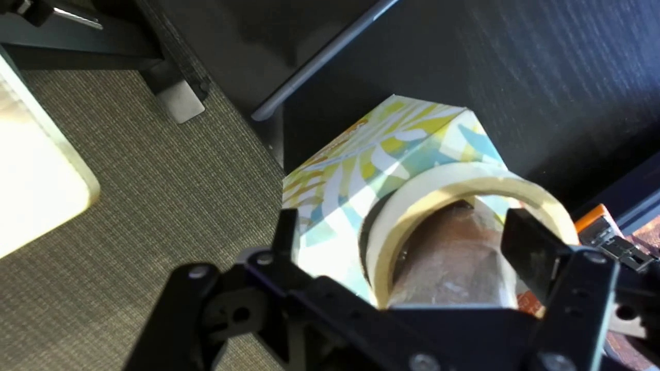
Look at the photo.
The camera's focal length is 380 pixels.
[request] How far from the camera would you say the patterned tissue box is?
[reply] The patterned tissue box sits about 7.2 inches away.
